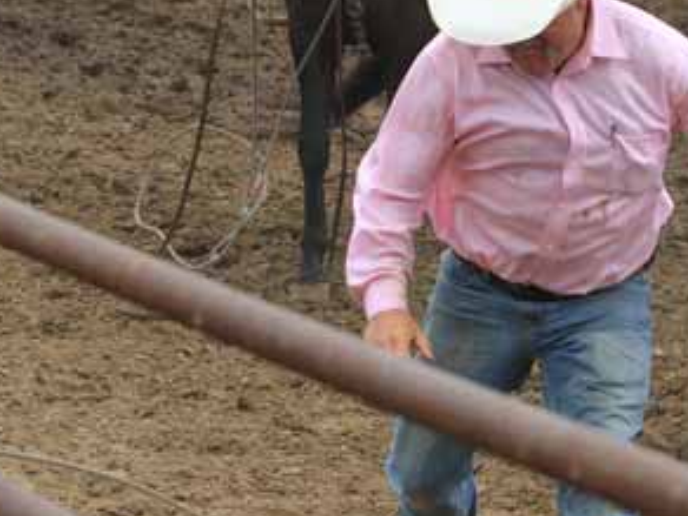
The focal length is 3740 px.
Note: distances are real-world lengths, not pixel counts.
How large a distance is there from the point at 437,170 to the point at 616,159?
1.25 ft

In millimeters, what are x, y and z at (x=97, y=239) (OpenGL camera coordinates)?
(-281, 22, -4267)

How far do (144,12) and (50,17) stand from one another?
47 centimetres

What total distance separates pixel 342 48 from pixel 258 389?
7.25 ft

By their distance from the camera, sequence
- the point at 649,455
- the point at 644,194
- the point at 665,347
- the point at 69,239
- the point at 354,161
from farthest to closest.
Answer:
the point at 354,161, the point at 665,347, the point at 644,194, the point at 69,239, the point at 649,455

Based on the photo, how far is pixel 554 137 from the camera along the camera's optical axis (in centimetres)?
747

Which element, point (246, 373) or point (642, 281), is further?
point (246, 373)

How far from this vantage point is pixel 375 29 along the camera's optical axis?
12740mm

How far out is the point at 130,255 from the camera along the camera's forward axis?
13.9 ft

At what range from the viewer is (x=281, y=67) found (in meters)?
17.3

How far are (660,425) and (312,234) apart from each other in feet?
8.32

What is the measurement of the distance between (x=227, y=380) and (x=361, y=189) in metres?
3.60

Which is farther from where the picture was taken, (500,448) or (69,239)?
(69,239)

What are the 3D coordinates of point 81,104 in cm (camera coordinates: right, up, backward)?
(-114, 66, -1619)

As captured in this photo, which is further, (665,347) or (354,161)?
(354,161)

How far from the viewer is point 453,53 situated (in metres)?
7.49

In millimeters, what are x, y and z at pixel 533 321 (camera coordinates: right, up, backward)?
(398, -134, -7840)

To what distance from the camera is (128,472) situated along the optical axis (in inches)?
387

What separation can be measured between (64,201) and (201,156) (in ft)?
3.84

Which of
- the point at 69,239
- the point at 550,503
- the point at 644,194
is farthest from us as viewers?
the point at 550,503

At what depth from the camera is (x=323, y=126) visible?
13.1m

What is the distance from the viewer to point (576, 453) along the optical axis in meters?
3.42

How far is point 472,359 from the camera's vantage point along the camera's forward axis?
7.92 m
